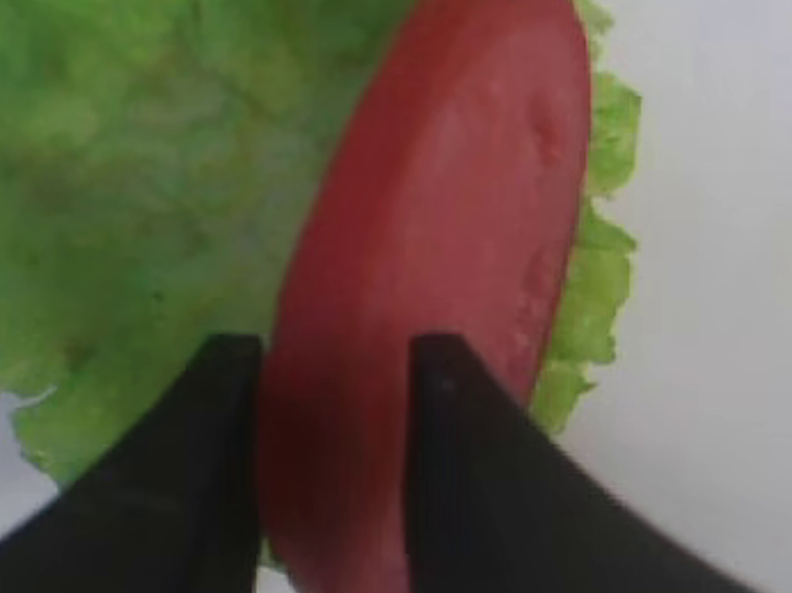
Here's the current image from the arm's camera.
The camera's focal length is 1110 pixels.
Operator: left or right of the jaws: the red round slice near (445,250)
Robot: Going by the photo, right.
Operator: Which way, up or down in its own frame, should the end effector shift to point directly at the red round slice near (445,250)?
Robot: Move the gripper up.
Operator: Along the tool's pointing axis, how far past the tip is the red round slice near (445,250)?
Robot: It's 0.019 meters.
